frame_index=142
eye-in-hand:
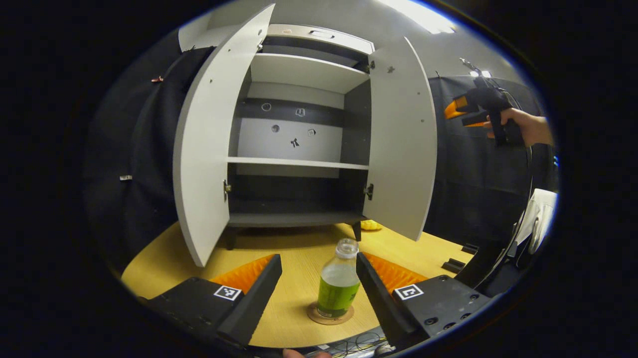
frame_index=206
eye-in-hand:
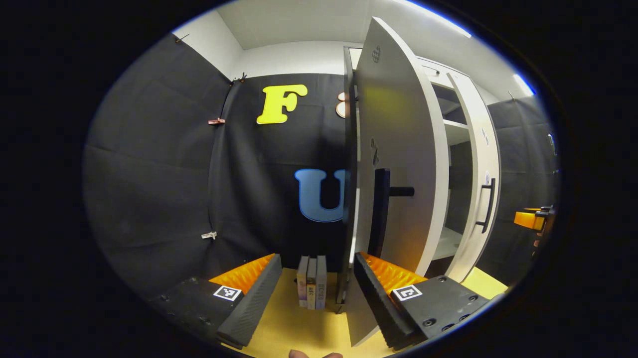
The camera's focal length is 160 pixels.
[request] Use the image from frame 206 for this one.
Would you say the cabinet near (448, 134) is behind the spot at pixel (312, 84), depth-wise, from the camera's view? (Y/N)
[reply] N
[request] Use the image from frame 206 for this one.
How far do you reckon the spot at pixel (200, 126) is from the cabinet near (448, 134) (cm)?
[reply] About 113.4cm.
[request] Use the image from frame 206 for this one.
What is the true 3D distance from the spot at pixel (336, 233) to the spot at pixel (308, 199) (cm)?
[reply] About 25.2cm.
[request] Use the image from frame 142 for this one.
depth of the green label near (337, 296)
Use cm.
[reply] I'd say 18.6cm.
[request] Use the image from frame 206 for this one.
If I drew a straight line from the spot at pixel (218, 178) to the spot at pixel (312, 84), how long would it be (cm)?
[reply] It comes to 89.9cm.
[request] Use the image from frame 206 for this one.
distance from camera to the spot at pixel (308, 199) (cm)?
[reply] The camera is 80.3cm from the spot at pixel (308, 199).
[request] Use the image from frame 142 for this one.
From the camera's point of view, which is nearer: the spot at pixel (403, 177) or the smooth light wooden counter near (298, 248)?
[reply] That would be the spot at pixel (403, 177).
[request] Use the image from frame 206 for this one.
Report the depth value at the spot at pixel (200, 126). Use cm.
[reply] About 62.4cm.
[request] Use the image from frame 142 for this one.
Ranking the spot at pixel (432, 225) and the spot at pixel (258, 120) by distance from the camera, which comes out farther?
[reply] The spot at pixel (432, 225) is more distant.
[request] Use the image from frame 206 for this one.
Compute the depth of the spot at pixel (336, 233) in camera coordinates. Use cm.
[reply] Around 78.3cm.
